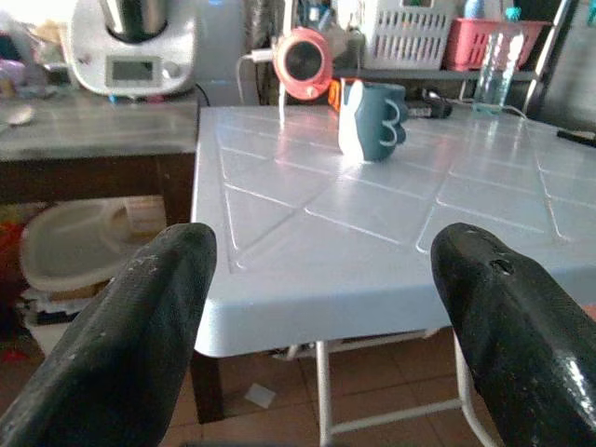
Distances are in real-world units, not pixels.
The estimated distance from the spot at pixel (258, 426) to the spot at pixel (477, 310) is 97.1 cm.
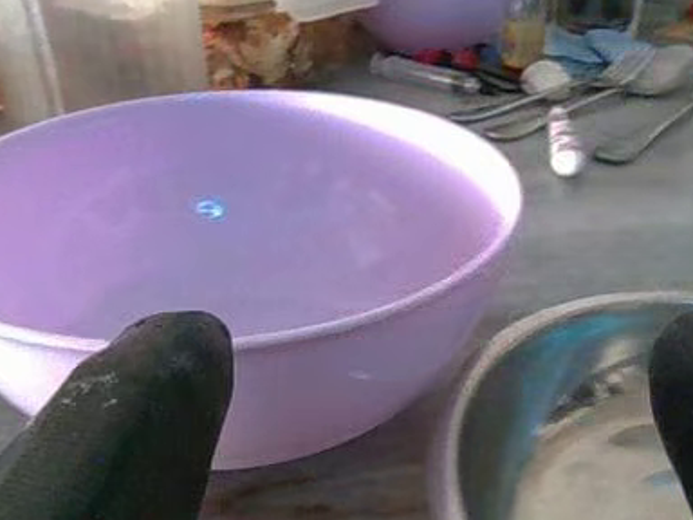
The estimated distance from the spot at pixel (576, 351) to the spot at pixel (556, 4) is 44.9 cm.
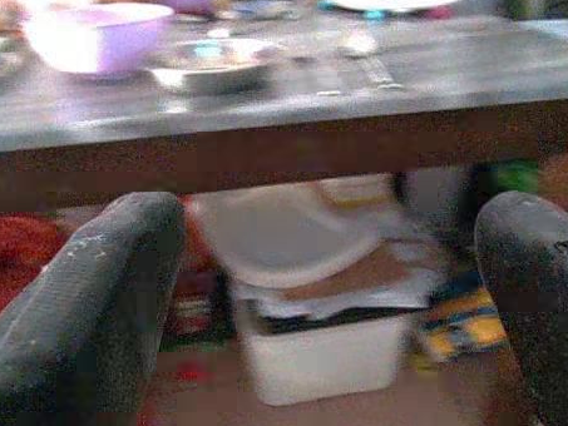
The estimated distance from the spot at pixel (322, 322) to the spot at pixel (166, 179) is 51.0 cm.
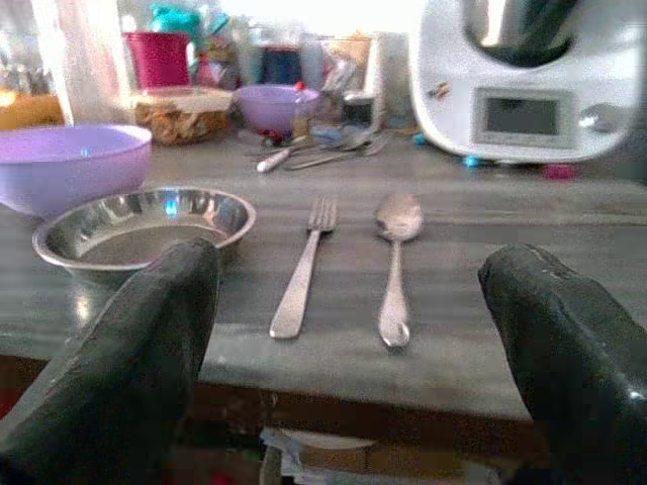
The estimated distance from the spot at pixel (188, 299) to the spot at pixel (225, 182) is 38.3 cm.
